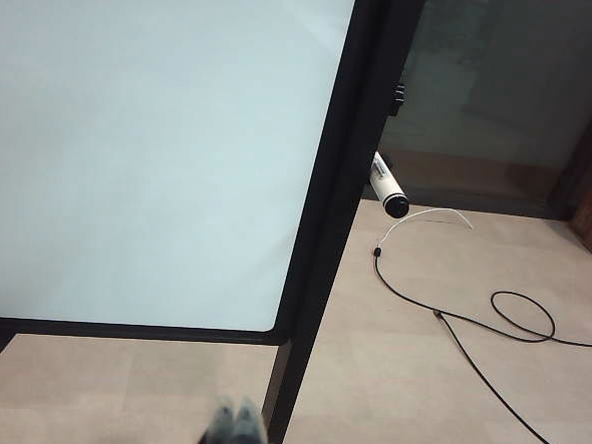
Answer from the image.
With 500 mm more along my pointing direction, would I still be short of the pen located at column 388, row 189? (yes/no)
no

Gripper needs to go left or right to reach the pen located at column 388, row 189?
right

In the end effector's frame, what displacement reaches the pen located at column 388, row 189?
right 78 mm, down 47 mm, forward 211 mm

